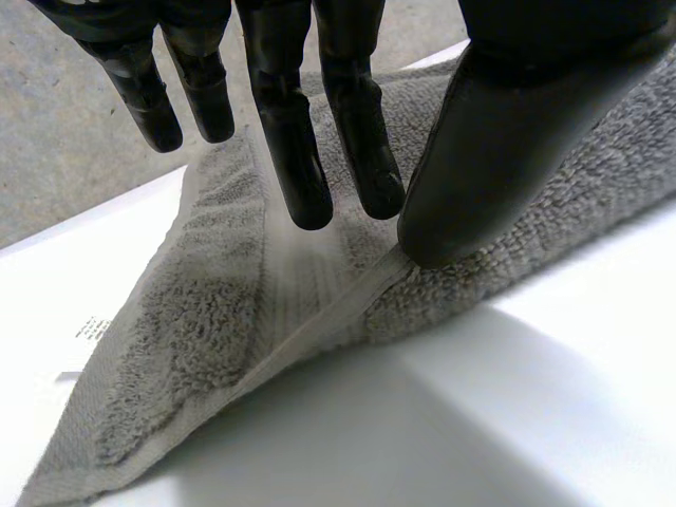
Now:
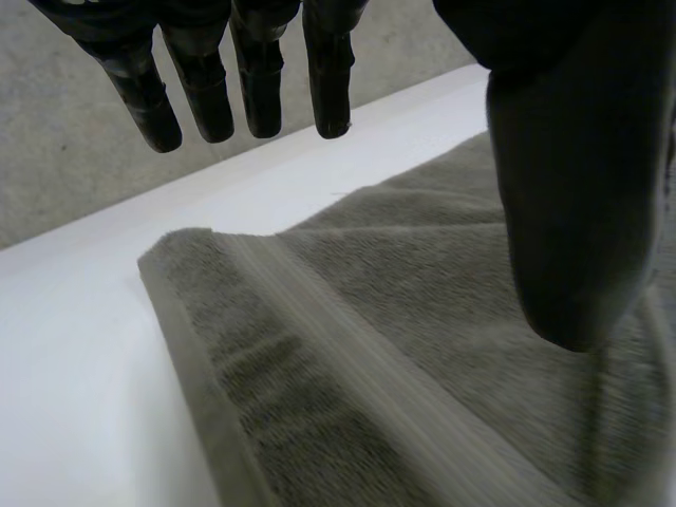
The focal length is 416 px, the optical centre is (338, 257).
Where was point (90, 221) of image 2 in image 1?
[142, 190]
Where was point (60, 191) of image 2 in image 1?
[111, 159]
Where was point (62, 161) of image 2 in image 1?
[112, 125]
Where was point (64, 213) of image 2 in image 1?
[117, 184]
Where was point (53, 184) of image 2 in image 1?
[104, 151]
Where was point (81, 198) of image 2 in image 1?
[133, 166]
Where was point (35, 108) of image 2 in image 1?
[82, 67]
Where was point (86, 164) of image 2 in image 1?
[136, 128]
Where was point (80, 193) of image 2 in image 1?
[132, 161]
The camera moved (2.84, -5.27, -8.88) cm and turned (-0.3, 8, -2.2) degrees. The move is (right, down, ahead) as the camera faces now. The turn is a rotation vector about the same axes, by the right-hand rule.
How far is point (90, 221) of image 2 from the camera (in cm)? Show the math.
In image 1: (142, 190)
Lens distortion: small
Without the rotation = (142, 190) rotated by (0.3, -8, 2.2) degrees = (68, 173)
Disparity in y = 173 − 221 = -48 px
Pixels from centre = 173 − 257 = -84 px
Depth = (focal length × move down − pixels from centre × move ahead) / disparity = (416 × (-5.27) − (-84) × (-8.88)) / (-48) = (-2192.32 − 745.92) / (-48) = -2938.24 / (-48) = 61.2 cm
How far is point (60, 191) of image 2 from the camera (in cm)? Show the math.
In image 1: (111, 159)
Lens distortion: small
Without the rotation = (111, 159) rotated by (0.3, -8, 2.2) degrees = (33, 137)
Disparity in y = 137 − 191 = -54 px
Pixels from centre = 137 − 257 = -120 px
Depth = (focal length × move down − pixels from centre × move ahead) / disparity = (416 × (-5.27) − (-120) × (-8.88)) / (-54) = (-2192.32 − 1065.6) / (-54) = -3257.92 / (-54) = 60.3 cm
